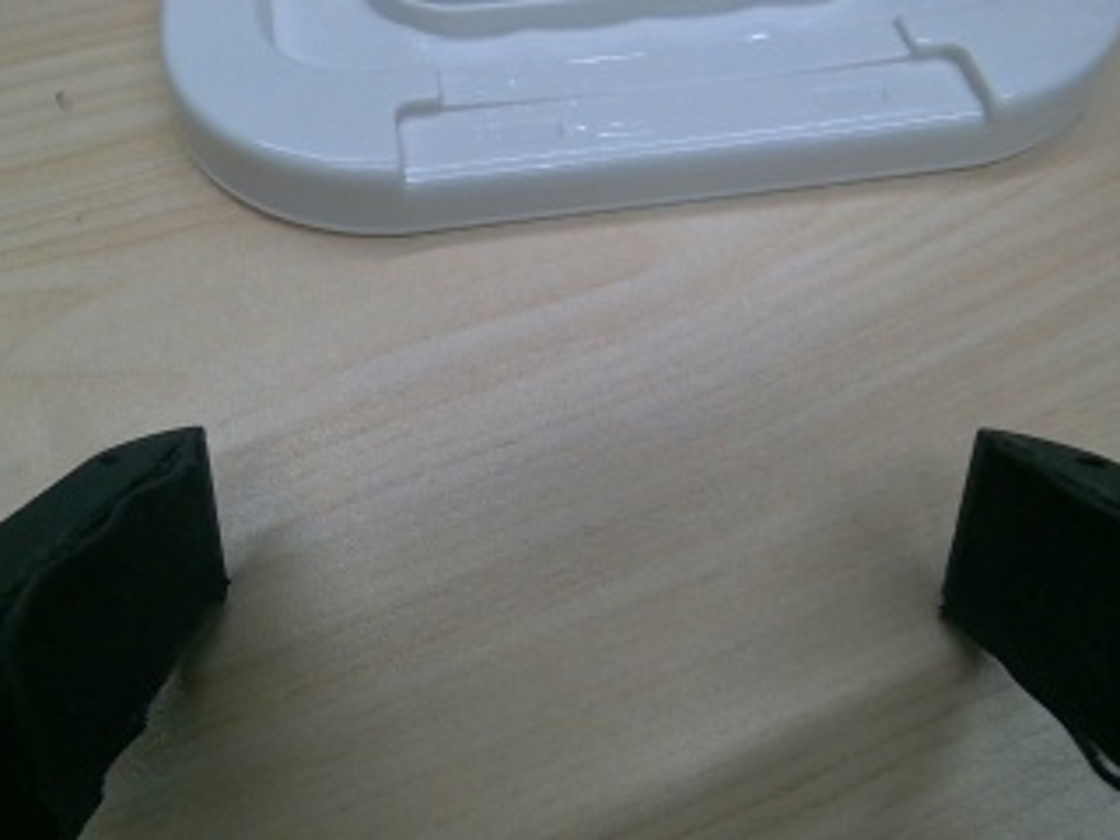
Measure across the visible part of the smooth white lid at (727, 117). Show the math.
Actual span ≈ 14.7 cm
Opposite edges: (180, 117), (1076, 117)
Span in the image = 1076 − 180 = 896 px
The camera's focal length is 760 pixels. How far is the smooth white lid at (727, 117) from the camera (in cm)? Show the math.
Distance from the camera = focal length × actual span ÷ span in the image = 760 × 14.7 ÷ 896 = 12.5 cm
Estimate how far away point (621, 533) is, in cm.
10.0
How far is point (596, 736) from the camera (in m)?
0.09
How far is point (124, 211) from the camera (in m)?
0.12
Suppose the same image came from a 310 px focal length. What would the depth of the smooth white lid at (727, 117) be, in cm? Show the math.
Distance from the camera = focal length × actual span ÷ span in the image = 310 × 14.7 ÷ 896 = 5.1 cm
